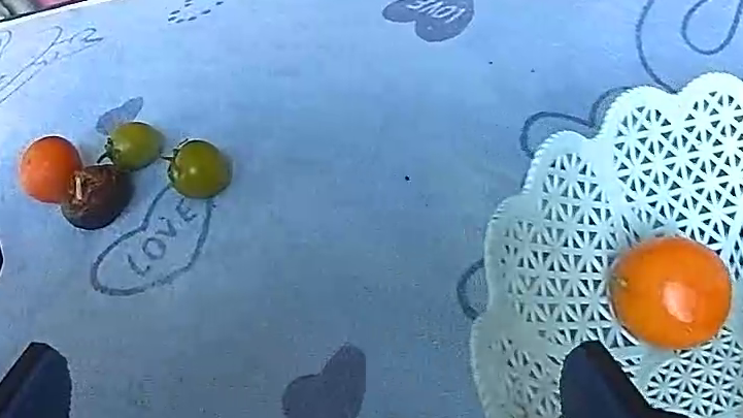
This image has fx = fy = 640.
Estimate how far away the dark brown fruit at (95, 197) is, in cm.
34.7
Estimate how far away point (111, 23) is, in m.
0.537
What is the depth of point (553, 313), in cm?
18.6
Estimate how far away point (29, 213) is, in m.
0.353
